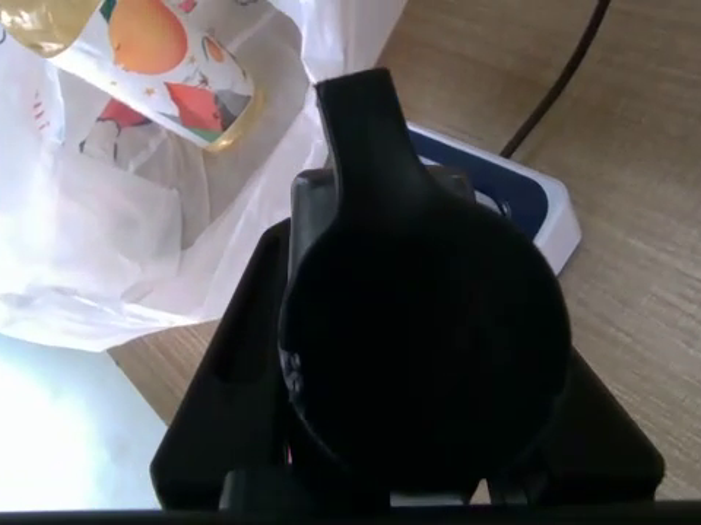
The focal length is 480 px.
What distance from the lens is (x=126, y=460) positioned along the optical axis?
124.9cm

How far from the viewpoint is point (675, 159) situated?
0.697 feet

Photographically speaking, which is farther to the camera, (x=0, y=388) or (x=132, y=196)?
(x=0, y=388)

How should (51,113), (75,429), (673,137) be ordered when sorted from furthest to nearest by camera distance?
(75,429) > (51,113) > (673,137)

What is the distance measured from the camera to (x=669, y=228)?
207 millimetres

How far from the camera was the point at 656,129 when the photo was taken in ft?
0.717

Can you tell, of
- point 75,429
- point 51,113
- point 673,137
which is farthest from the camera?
point 75,429

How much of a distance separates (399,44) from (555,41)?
0.288 feet

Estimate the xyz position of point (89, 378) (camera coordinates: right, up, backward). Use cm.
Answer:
(-78.0, -34.7, -138.4)

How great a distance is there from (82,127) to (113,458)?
1235 millimetres

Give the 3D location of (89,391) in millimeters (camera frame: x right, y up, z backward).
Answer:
(-772, -383, -1370)

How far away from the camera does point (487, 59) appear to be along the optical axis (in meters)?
0.262

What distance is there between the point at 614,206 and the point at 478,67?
10.4cm

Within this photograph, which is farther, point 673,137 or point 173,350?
point 173,350

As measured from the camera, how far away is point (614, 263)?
0.699 ft

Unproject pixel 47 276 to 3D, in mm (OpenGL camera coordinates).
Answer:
(-179, -8, -271)

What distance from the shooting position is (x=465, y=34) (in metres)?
0.272

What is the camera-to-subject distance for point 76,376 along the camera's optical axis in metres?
1.409

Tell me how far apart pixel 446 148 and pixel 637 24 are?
12.4cm

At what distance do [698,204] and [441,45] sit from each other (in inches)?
6.08

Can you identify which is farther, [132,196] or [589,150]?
[132,196]

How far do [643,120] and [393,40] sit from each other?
0.146m

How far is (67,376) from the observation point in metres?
1.425
